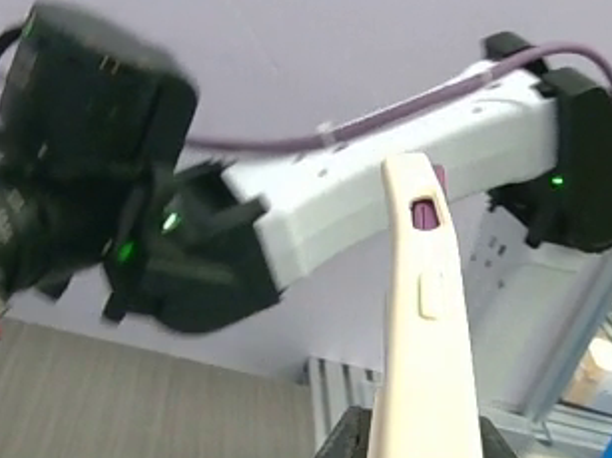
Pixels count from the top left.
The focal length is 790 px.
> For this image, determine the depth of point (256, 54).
0.776 m
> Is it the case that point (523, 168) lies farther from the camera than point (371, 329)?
no
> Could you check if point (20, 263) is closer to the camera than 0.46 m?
yes
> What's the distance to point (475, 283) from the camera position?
0.518 m
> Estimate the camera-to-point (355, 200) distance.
0.412 m
